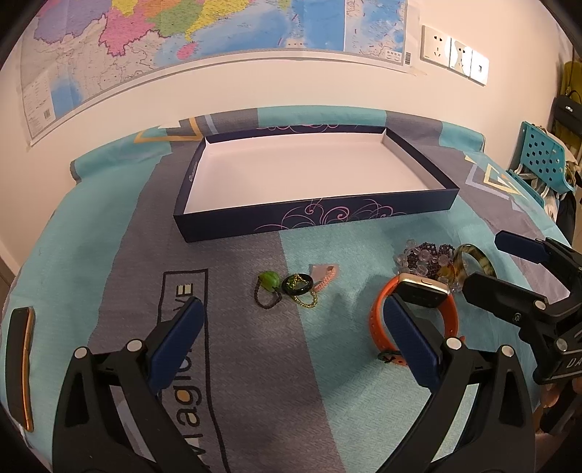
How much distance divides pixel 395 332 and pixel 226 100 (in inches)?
16.12

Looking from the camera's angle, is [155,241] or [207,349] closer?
[207,349]

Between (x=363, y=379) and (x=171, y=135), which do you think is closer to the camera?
(x=363, y=379)

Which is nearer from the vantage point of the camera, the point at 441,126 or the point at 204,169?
the point at 204,169

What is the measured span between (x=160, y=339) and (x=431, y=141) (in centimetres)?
57.9

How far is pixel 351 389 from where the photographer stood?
0.105 m

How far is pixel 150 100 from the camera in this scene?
0.294 meters

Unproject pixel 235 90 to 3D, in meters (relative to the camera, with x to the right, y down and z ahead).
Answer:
(-0.100, -0.252, 0.325)

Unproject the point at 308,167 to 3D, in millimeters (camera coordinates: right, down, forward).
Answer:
(19, -84, 273)

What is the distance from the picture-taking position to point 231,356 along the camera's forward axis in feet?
0.395

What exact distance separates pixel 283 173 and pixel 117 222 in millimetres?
213

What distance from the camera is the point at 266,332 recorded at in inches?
5.25

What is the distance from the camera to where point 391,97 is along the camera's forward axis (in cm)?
36.8

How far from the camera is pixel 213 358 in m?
0.118

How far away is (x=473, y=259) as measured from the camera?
0.169 meters

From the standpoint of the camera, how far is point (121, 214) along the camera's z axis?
217 millimetres

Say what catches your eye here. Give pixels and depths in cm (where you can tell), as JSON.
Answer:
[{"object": "blue chair", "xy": [542, 160]}, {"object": "shallow navy box", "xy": [204, 233], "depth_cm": 18.1}, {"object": "tortoiseshell bangle", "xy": [473, 258]}, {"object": "orange watch band", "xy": [378, 312]}, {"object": "dark phone", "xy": [20, 364]}]

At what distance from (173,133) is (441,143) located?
1.933 feet
